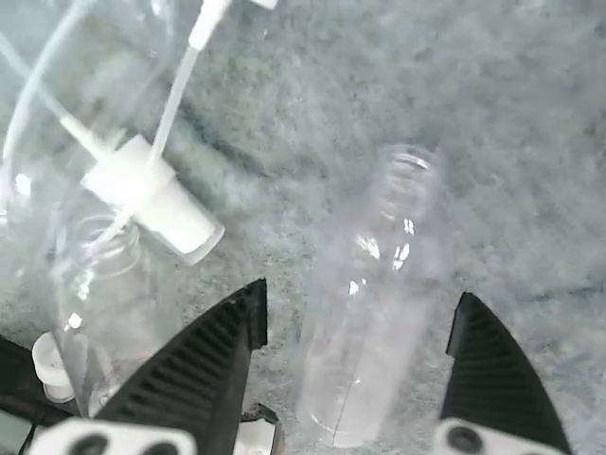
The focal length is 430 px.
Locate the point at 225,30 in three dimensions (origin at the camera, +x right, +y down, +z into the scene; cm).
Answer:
(-2.5, -5.6, 12.3)

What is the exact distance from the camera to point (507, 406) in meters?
0.086

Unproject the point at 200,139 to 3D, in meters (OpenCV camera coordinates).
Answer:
(-0.037, -0.029, 0.141)

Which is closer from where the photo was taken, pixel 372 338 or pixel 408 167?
pixel 408 167

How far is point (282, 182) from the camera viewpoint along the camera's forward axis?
14.7 cm

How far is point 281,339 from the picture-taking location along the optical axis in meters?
0.188

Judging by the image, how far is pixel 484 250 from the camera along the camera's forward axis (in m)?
0.154

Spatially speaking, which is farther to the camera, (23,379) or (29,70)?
(23,379)

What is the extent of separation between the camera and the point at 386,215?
15.0 centimetres

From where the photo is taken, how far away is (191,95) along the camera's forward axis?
0.437ft

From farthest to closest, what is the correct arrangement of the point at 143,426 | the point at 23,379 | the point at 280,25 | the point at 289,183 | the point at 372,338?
the point at 23,379 → the point at 372,338 → the point at 289,183 → the point at 280,25 → the point at 143,426

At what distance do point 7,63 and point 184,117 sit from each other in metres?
0.057

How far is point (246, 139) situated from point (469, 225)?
0.267 ft

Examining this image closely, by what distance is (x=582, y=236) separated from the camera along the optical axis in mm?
147

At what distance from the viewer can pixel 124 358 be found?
19.3cm

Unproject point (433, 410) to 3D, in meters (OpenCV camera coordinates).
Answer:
(0.058, 0.087, 0.204)

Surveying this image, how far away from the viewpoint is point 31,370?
21.6 cm

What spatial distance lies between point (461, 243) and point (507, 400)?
0.240ft

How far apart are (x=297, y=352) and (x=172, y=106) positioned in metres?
0.115

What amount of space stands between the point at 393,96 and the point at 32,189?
0.133 m

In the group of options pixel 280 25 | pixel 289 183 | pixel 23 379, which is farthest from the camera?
pixel 23 379

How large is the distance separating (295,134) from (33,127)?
89 millimetres

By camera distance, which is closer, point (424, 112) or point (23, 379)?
point (424, 112)
